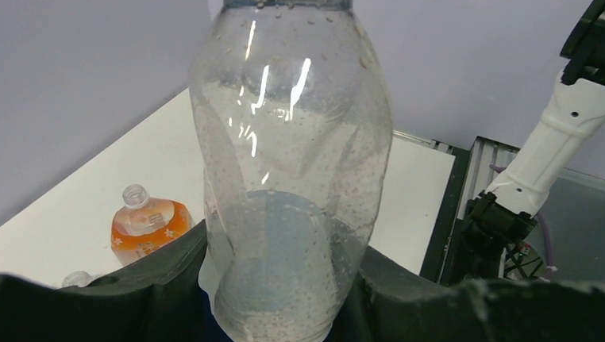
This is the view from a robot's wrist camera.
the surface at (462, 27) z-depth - 26.7 inches
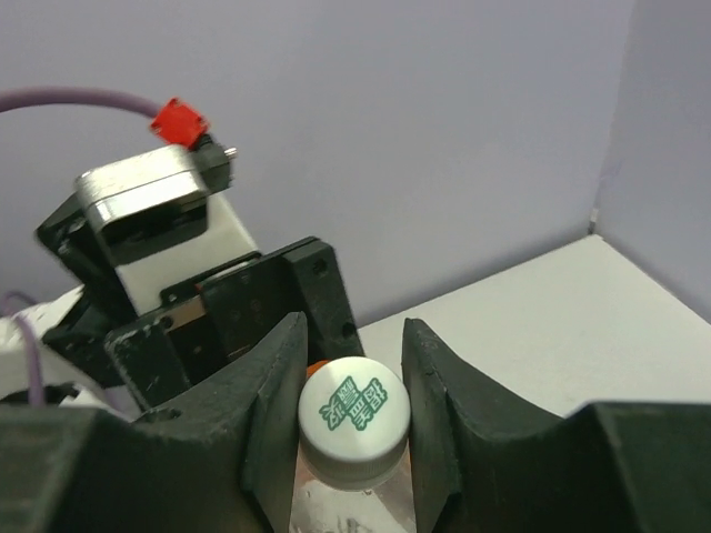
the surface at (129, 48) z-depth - 19.7 inches
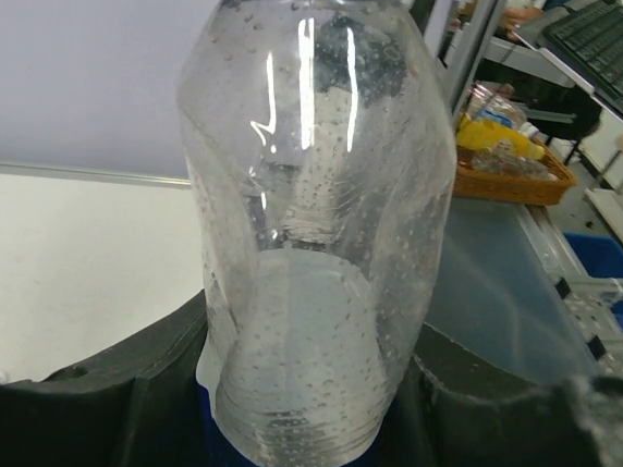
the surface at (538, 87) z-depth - 51.7 inches
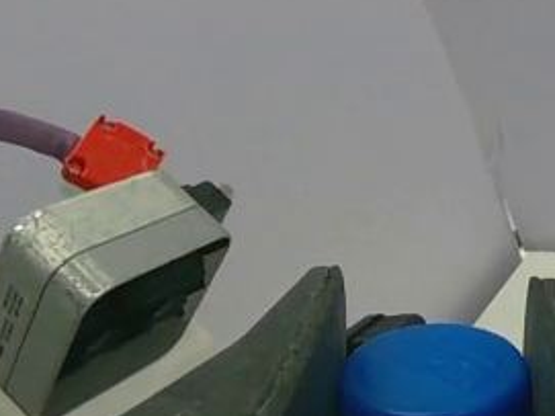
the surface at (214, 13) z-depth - 29.6 inches
